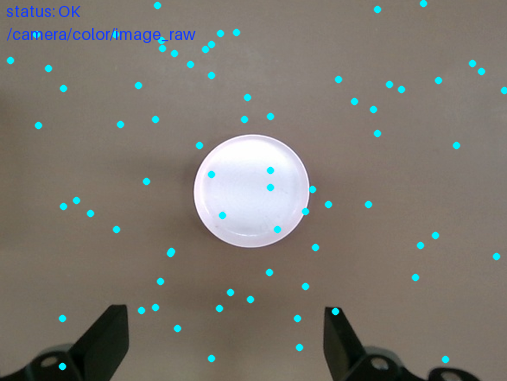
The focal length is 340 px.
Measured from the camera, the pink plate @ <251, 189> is 54.6 centimetres away.
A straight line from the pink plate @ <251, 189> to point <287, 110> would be 13.7 centimetres long.
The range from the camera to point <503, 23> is 52.7 centimetres.
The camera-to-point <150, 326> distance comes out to 58.1 centimetres.
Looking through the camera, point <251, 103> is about 52.3 centimetres away.
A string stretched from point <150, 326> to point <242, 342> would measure 16.5 centimetres.
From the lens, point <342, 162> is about 55.2 centimetres away.
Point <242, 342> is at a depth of 59.9 centimetres.
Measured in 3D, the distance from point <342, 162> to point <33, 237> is 52.1 centimetres.
